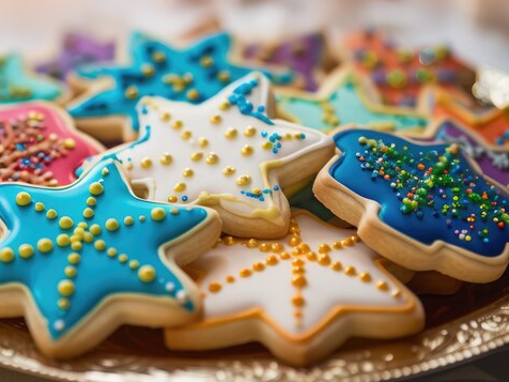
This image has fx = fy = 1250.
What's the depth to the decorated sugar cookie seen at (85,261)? Approximately 40.7 cm
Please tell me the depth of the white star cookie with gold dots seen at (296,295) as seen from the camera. Approximately 40.2 cm
